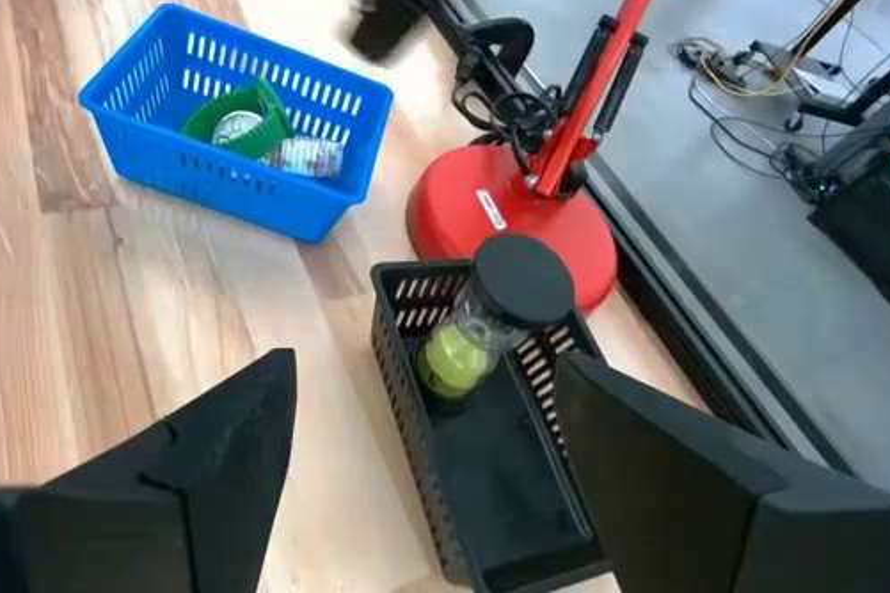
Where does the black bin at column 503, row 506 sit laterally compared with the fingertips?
5.5 cm right.

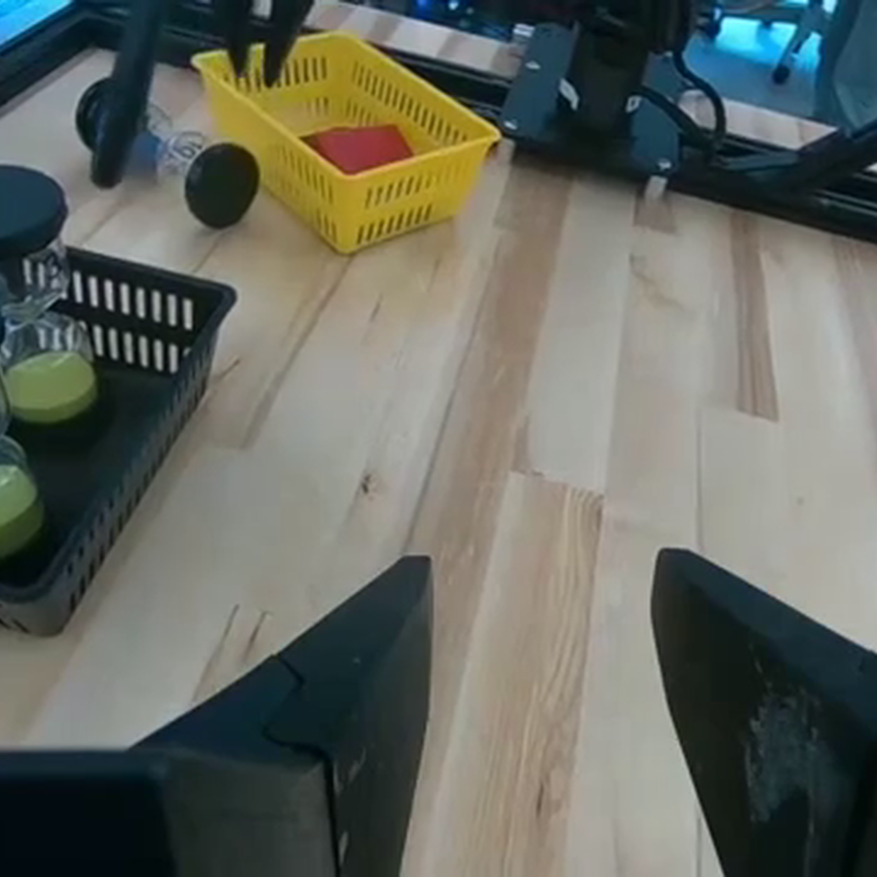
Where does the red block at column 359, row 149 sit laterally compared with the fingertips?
8.4 cm left.

